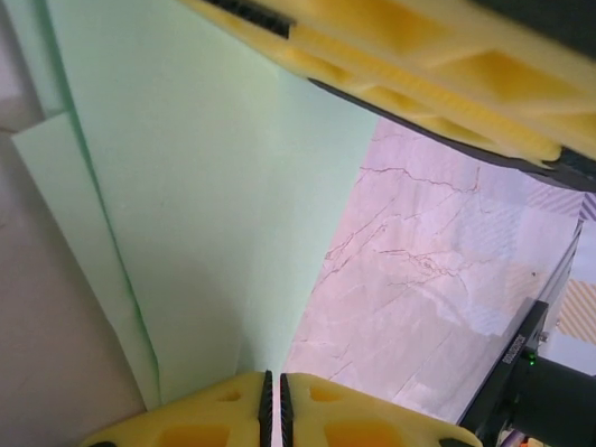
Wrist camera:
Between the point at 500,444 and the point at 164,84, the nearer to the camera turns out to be the point at 164,84.
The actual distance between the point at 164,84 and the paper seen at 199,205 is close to 2 cm.
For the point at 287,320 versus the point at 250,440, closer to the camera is the point at 250,440.
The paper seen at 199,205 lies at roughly 7 cm from the camera.
